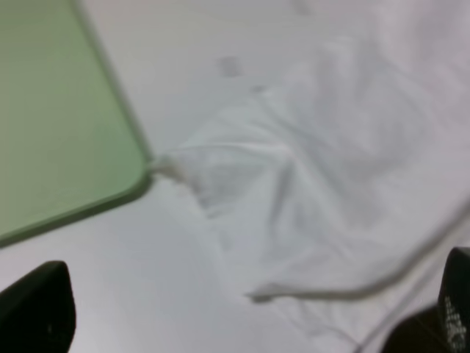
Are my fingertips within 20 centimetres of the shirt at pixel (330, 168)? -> no
